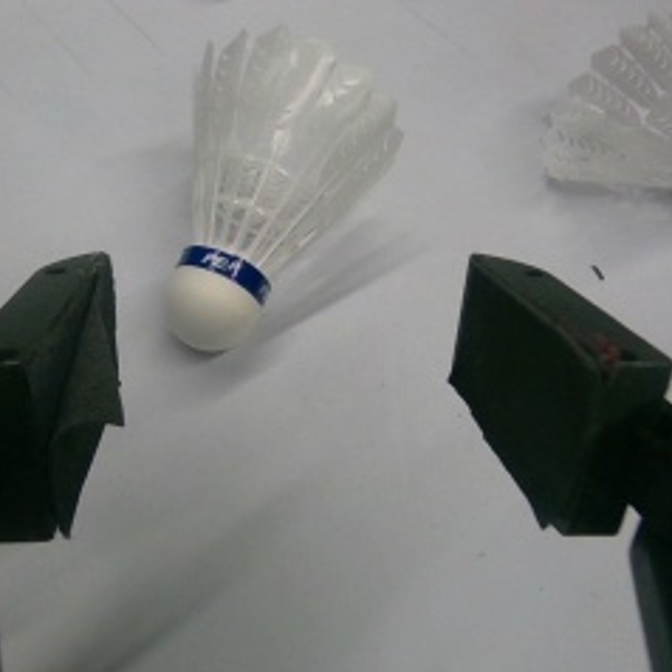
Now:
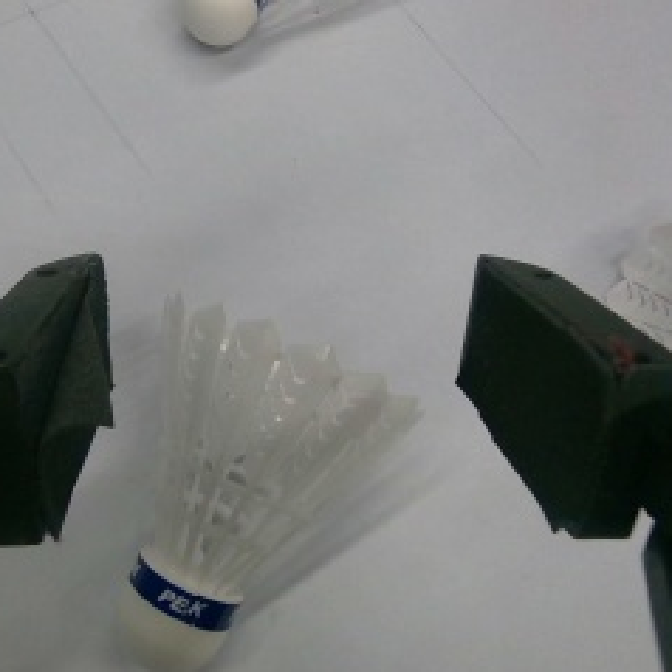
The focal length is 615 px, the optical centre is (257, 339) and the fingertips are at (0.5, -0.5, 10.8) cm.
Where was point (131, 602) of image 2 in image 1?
[179, 273]
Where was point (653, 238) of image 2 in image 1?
[571, 92]
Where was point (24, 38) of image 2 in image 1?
out of view
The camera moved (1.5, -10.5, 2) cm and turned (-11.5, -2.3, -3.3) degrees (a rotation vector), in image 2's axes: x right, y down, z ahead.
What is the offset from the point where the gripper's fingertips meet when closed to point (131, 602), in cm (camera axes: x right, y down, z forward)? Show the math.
In image 1: (179, 273)
Lens distortion: small
With the camera's turn undone = (179, 273) rotated by (11.5, 2.3, 3.3) degrees = (209, 140)
Shift in y = 140 - 602 = -462 px
Pixels from centre = 140 - 339 = -199 px
Depth = (focal length * move down - pixels from centre * move ahead) / shift = (615 * (-10.5) - (-199) * 2) / (-462) = (-6457.5 - (-398)) / (-462) = -6059.5 / (-462) = 13.1 cm
Right of the camera = (x - centre x) * depth / focal length = (131 - 257) * 13.1 / 615 = -2.7 cm
Down from the camera = (y - centre y) * depth / focal length = (602 - 339) * 13.1 / 615 = 5.6 cm
From the fingertips = (right, down, depth) - fingertips = (-2.7, 5.6, 13.1) - (0.5, -0.5, 10.8) = (-3.2, 6.1, 2.3) cm
Between the fingers? no
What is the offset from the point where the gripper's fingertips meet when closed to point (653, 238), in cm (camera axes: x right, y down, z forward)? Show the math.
In image 1: (571, 92)
Lens distortion: small
With the camera's turn undone = (571, 92) rotated by (11.5, 2.3, 3.3) degrees = (659, -52)
Shift in y = -52 - 238 = -290 px
Pixels from centre = -52 - 339 = -391 px
Depth = (focal length * move down - pixels from centre * move ahead) / shift = (615 * (-10.5) - (-391) * 2) / (-290) = (-6457.5 - (-782)) / (-290) = -5675.5 / (-290) = 19.6 cm
Right of the camera = (x - centre x) * depth / focal length = (653 - 257) * 19.6 / 615 = 12.6 cm
Down from the camera = (y - centre y) * depth / focal length = (238 - 339) * 19.6 / 615 = -3.2 cm
From the fingertips = (right, down, depth) - fingertips = (12.6, -3.2, 19.6) - (0.5, -0.5, 10.8) = (12.1, -2.7, 8.8) cm
Between the fingers? no
